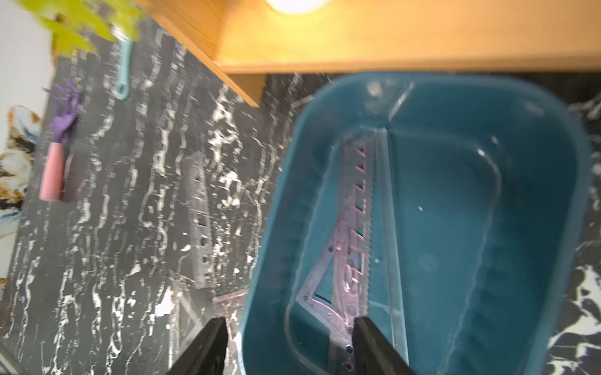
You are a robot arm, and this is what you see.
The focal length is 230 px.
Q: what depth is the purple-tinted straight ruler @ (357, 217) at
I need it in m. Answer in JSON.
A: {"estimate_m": 0.216}
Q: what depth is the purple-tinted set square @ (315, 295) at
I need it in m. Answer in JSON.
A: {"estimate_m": 0.218}
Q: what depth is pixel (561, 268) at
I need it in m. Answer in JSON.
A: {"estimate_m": 0.117}
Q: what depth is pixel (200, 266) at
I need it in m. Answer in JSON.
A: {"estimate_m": 0.277}
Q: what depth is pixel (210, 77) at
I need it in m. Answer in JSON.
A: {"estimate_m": 0.318}
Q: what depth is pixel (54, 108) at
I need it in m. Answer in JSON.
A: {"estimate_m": 0.468}
